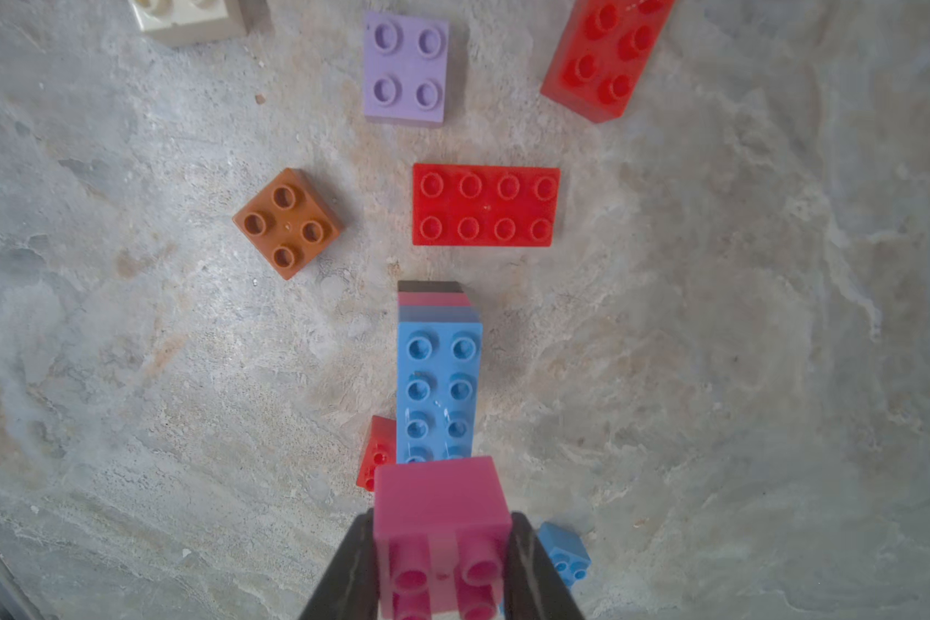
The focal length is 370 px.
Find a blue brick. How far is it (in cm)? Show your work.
Location: (439, 334)
Opposite edges: (398, 384), (477, 385)
Size in the image = sqrt((477 - 398)^2 + (385 - 384)^2) = 79 px
Real size: about 3.0 cm
Depth = focal length * real size / size in the image = 370 * 3.0 / 79 = 14.1 cm
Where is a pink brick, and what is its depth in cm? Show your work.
Location: (443, 517)
Opposite edges: (377, 549), (507, 538)
Size in the image = sqrt((507 - 377)^2 + (549 - 538)^2) = 130 px
Real size: about 3.0 cm
Depth = focal length * real size / size in the image = 370 * 3.0 / 130 = 8.5 cm
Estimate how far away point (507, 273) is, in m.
0.195
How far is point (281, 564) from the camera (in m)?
0.242
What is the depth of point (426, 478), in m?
0.094
